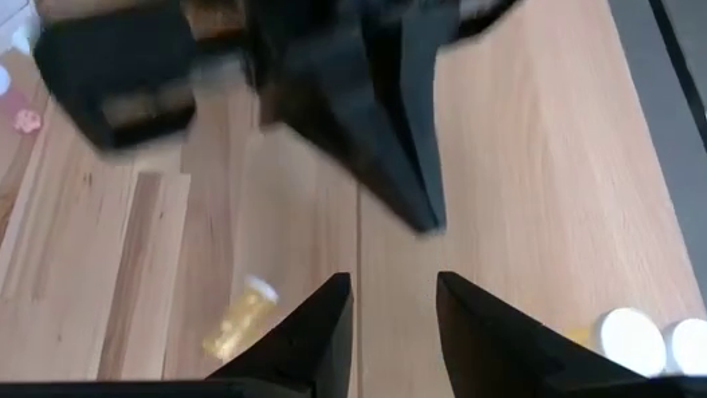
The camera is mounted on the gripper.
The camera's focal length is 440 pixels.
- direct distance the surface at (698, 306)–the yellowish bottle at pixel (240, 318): 29.8 centimeters
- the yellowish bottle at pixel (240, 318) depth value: 33.5 centimeters
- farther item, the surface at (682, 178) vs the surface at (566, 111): the surface at (682, 178)
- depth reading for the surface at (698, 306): 23.3 centimeters
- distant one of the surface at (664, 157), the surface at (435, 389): the surface at (664, 157)
